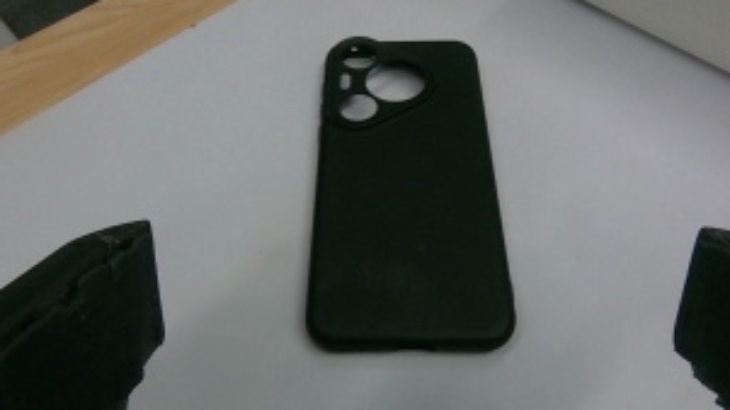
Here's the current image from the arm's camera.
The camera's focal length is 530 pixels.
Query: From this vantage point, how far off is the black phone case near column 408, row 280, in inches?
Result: Around 7.8 inches
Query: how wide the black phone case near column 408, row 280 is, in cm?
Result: Around 7.5 centimetres
